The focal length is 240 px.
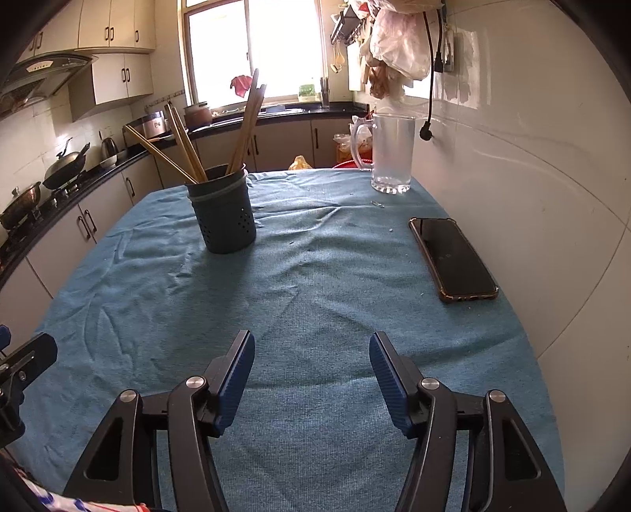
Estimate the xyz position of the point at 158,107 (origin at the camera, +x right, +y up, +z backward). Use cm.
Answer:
(-134.7, 145.8, -144.5)

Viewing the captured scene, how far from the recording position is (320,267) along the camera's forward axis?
0.279m

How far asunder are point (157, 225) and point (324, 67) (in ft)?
5.725

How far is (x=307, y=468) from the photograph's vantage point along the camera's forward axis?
12.4 centimetres

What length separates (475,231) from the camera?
0.437 meters

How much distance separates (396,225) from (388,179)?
14.1 cm

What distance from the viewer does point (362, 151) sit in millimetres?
1130

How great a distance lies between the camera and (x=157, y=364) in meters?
0.186

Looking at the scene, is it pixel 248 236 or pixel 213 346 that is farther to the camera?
pixel 248 236

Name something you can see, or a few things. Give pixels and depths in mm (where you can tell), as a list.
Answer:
- clear glass mug (392, 154)
- holder (225, 213): 275 mm
- dark phone (452, 258): 264 mm
- bench (316, 315): 228 mm
- wrinkled blue cloth (316, 276): 269 mm

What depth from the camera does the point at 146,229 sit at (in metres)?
0.389

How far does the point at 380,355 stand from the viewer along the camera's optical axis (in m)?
0.098

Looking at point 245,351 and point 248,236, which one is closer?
point 245,351

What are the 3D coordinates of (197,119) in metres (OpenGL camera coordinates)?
(-0.866, 1.170, -1.431)

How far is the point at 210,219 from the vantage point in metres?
0.275

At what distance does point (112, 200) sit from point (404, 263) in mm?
1443

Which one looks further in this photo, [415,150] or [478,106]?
[415,150]

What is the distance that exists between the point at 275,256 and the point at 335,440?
8.68 inches
